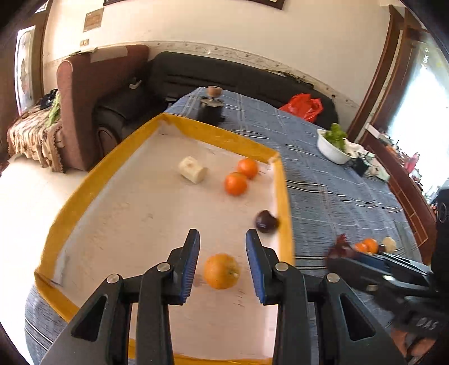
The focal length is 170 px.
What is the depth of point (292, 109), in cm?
104.5
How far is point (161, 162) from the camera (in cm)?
25.0
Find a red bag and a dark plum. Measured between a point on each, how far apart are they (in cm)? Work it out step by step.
Red bag: at (303, 107), depth ≈ 99.1 cm
Dark plum: at (266, 221), depth ≈ 20.6 cm
Difference in the image plane ≈ 77.8 cm
Depth difference = 99.1 - 20.6 = 78.5 cm
Straight-line distance = sqrt(difference in the image plane^2 + depth difference^2) = sqrt(77.8^2 + 78.5^2) = 110.5 cm
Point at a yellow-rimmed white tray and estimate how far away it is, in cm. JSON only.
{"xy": [283, 196], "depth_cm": 22.7}
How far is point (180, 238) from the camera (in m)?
0.182
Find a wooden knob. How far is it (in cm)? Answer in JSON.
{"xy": [214, 91], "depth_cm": 35.8}
